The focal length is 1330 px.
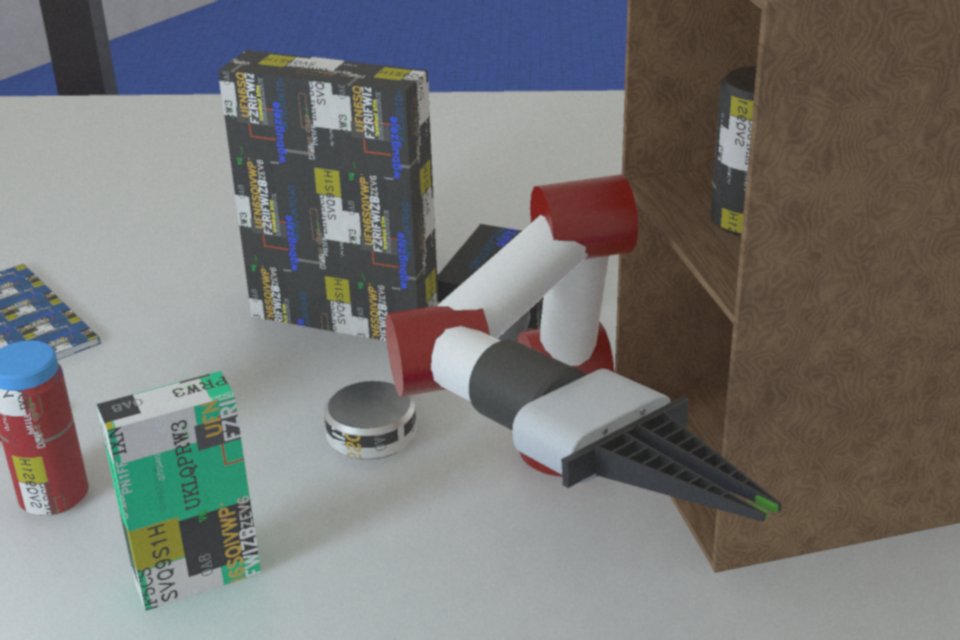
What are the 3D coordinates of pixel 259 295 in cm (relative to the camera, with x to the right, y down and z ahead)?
(-23.5, -2.6, 142.0)

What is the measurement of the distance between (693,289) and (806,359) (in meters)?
0.254

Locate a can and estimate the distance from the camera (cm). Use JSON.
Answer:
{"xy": [369, 420], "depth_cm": 121.5}

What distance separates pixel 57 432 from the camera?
3.693 feet

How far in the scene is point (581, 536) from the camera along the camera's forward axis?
1.126 metres

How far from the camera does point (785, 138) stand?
888mm

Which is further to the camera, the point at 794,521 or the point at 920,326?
the point at 794,521

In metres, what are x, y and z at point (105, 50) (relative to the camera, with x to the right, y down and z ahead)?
(-0.684, -0.492, 2.432)

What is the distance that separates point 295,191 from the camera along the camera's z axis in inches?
52.49

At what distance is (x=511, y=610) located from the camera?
3.457ft

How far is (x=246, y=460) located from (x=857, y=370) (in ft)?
1.816

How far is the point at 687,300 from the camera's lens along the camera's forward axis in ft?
4.066

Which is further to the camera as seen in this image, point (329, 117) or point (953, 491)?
point (329, 117)

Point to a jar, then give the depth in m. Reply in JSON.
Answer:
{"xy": [39, 430], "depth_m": 1.114}

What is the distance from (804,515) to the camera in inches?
42.38

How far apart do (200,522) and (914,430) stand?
56.9cm

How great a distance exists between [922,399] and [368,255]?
1.846 feet

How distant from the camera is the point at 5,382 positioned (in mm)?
1088

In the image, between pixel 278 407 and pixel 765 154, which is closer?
pixel 765 154
